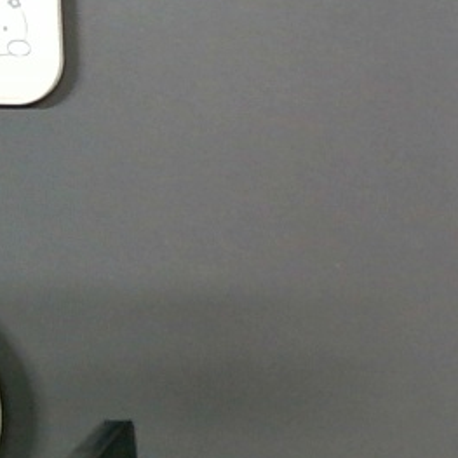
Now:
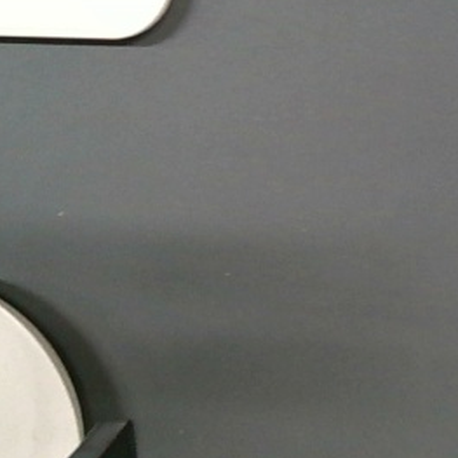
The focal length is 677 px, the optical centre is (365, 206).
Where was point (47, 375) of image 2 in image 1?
out of view
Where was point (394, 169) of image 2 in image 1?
[230, 194]
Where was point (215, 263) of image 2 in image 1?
[101, 270]
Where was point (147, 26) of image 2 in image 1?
[43, 94]
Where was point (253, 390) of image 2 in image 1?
[134, 367]
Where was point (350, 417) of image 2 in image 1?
[209, 383]
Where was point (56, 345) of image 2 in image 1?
out of view
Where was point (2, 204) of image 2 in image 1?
out of view
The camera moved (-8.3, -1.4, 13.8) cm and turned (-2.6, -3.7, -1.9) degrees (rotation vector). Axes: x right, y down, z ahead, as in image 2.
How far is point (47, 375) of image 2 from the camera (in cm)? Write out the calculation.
Same point in image 1: out of view, so can't triangulate
Depth ≈ 42.2 cm
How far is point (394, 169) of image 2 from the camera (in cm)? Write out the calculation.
Same point in image 1: (230, 194)
Lens distortion: small
Corrected for the turn = (230, 194) rotated by (2.6, 3.7, 1.9) degrees = (276, 160)
Parallax in x = 276 - 394 = -118 px
Pixels from centre = 276 - 365 = -89 px
Depth = (focal length · move right - pixels from centre · move ahead) / parallax = (677 · (-8.3) - (-89) · 13.8) / (-118) = (-5619.1 - (-1228.2)) / (-118) = -4390.9 / (-118) = 37.2 cm
